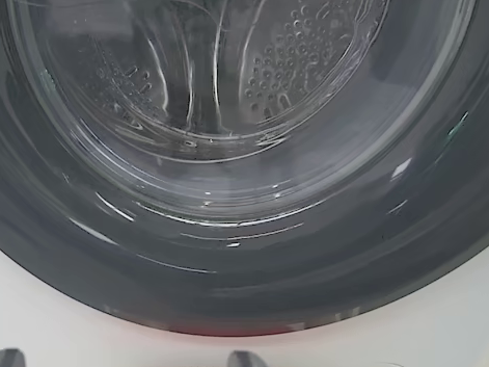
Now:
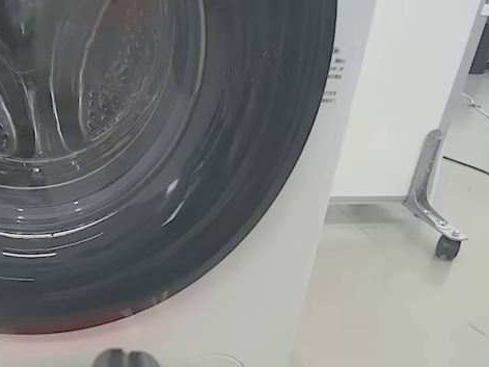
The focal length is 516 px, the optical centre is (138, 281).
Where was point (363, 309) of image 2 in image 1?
out of view
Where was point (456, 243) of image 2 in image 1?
out of view
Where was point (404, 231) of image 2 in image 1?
out of view
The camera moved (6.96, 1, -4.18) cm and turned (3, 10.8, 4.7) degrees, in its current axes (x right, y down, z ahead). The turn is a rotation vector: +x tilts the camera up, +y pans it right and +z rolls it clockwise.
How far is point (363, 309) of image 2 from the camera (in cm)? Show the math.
Match in image 1: out of view, so can't triangulate
Estimated depth ~ 92.0 cm
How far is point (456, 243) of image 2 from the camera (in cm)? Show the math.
Match in image 1: out of view, so can't triangulate
Estimated depth ~ 106.5 cm
